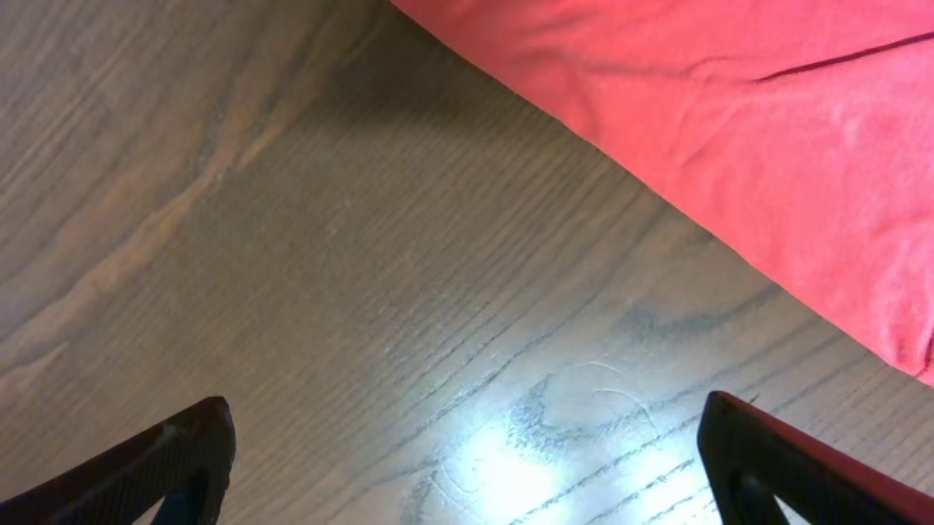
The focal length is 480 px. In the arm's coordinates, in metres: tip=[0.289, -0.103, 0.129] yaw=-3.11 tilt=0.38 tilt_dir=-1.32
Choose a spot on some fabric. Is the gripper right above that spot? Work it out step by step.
Fabric: at (753, 101)
Where the gripper would land: (488, 315)
Gap right in the image ≈ 0.118 m
Gap up in the image ≈ 0.100 m
Image right, in the arm's axes = (cos(yaw), sin(yaw)) = (cos(-3.11), sin(-3.11)) = (-1.000, -0.032)
Image up, in the arm's axes = (-sin(yaw), cos(yaw)) = (0.032, -1.000)
Move = gap right · image right + gap up · image up = 0.118 · (-1.000, -0.032) + 0.100 · (0.032, -1.000) = (-0.115, -0.104) m
Target = tip + move = (0.289, -0.103) + (-0.115, -0.104) = (0.174, -0.207) m
Distance to move = √((-0.115)² + (-0.104)²) = 0.155 m
Lined up (within 0.02 m)? 0.155 ≥ 0.02, so no
